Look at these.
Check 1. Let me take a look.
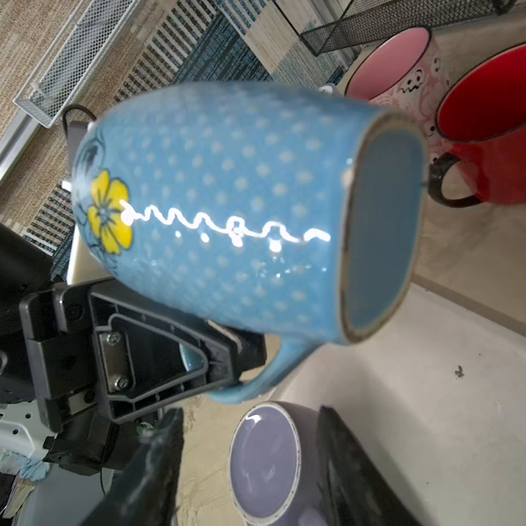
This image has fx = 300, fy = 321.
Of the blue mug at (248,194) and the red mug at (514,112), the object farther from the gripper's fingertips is the red mug.
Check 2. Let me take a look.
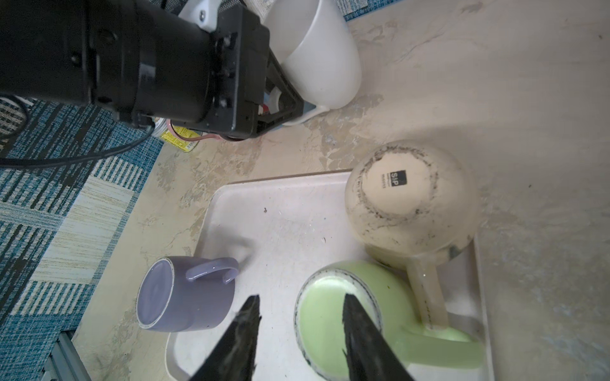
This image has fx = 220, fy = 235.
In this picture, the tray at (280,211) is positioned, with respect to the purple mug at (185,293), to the right.
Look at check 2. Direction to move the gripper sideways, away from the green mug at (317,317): left.
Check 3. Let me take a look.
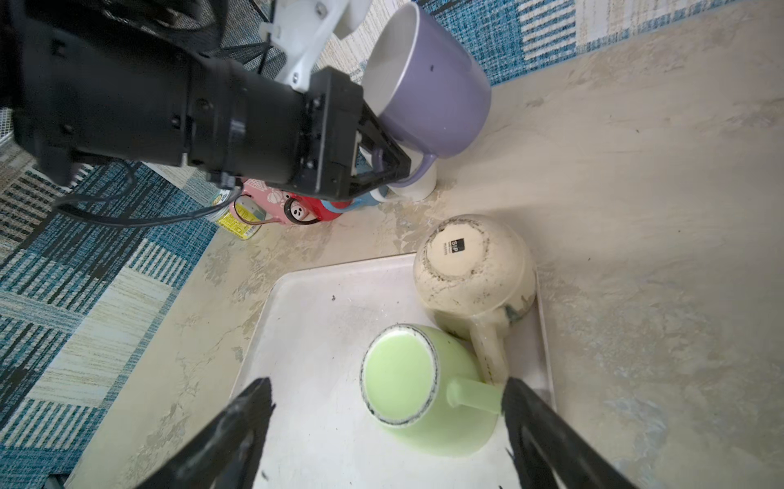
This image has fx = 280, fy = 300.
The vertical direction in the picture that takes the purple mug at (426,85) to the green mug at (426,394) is down.
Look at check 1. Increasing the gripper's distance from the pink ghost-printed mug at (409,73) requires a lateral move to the left.
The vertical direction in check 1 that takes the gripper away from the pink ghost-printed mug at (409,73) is down.
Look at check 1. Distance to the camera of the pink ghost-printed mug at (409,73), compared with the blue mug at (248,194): farther.
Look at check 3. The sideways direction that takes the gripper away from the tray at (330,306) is right.
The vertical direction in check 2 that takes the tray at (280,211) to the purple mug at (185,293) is down.
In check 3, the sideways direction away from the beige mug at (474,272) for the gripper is left.
